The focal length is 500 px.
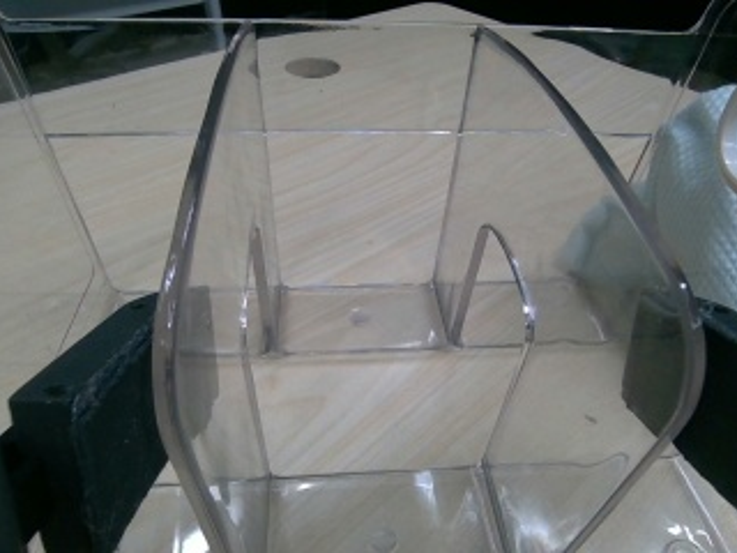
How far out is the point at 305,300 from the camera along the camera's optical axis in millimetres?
247

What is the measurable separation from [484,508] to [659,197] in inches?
5.29

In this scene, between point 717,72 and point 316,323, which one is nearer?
point 717,72

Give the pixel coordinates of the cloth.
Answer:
(692, 208)

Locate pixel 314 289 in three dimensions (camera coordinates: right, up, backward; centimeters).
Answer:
(-2.7, -0.6, -25.4)

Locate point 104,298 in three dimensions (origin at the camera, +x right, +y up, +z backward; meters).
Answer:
(-0.130, -0.011, -0.246)

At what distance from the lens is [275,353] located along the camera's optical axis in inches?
8.81

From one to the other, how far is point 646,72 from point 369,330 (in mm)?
153

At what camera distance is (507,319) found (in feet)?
0.79

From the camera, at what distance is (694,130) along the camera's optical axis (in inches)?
7.15

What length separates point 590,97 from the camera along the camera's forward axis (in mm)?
190

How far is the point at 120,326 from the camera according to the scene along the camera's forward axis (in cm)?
7.3

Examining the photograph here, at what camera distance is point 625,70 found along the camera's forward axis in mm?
183

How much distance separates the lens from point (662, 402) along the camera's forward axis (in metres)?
0.08

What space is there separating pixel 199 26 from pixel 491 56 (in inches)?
3.70

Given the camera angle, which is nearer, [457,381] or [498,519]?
[498,519]

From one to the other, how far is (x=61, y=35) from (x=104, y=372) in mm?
154
